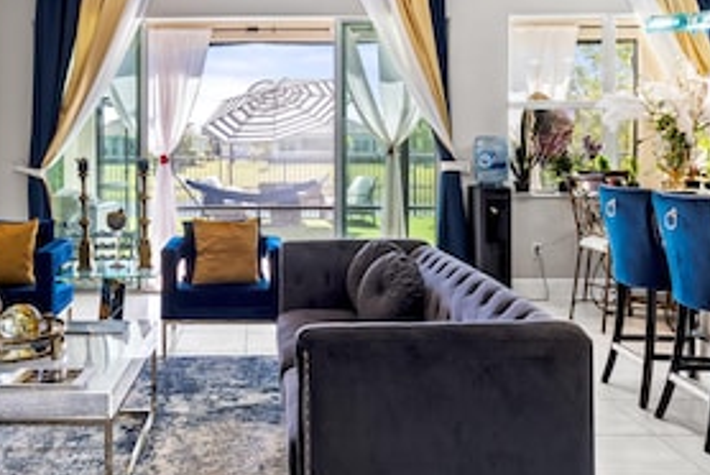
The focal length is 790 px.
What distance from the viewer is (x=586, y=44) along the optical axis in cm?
650

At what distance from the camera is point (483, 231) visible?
595 centimetres

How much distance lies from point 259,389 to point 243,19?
10.4ft

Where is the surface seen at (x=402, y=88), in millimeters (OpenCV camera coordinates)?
(358, -1192, 6288)

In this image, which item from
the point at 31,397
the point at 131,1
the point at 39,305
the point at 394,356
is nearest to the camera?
the point at 394,356

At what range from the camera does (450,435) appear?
2.04 metres

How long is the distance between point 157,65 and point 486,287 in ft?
14.1

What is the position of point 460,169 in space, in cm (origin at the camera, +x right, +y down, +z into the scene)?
(78, -53, 618)

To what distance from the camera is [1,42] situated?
5.73m

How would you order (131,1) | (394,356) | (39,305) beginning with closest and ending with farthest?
(394,356)
(39,305)
(131,1)

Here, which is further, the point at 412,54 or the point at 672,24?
the point at 412,54

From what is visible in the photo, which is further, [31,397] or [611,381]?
[611,381]

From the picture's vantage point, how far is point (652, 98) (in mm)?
4318

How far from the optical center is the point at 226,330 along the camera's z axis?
5.15 metres

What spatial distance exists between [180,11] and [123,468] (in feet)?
12.9

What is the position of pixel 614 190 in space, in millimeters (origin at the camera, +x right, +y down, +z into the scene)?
(1193, -239, 3916)

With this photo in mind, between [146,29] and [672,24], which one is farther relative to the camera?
[146,29]

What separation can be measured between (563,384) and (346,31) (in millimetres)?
4593

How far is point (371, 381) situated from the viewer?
2.00m

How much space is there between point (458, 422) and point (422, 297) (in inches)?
41.0

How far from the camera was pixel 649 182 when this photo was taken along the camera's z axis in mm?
6515

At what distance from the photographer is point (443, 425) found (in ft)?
6.66

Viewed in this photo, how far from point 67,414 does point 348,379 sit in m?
1.03
